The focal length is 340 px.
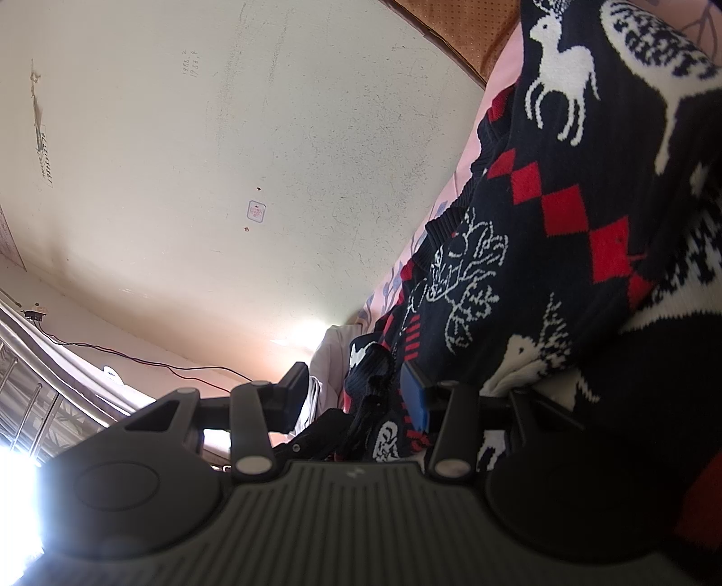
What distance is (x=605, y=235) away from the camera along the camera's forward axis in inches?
3.20

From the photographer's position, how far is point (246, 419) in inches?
2.92

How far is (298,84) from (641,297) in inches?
13.56

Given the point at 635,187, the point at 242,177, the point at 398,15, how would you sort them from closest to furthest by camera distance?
the point at 635,187 → the point at 398,15 → the point at 242,177

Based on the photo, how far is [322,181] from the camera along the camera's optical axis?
0.383m

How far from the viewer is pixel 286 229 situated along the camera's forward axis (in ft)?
1.469

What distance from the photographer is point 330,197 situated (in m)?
0.397

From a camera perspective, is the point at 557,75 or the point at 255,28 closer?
the point at 557,75

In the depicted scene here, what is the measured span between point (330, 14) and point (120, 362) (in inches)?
35.53

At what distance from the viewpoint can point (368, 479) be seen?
58 mm

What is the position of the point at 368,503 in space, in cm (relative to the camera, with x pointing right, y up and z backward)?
(0.2, -3.8, -5.2)

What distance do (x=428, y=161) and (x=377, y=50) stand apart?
0.131 metres

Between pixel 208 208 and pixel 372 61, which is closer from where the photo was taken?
pixel 372 61

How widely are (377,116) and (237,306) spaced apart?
42.8 cm

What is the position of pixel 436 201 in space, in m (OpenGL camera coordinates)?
(0.092, 0.105, -0.368)

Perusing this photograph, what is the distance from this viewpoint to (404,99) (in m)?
0.291

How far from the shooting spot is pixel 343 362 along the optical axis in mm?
468

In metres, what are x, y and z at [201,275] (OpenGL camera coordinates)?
(-0.275, 0.032, -0.555)

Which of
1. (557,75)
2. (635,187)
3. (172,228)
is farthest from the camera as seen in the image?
(172,228)

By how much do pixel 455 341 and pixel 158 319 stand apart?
75.2cm

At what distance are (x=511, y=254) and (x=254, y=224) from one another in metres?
0.393

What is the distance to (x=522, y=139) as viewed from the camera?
12.6 centimetres

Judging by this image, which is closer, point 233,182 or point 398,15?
point 398,15
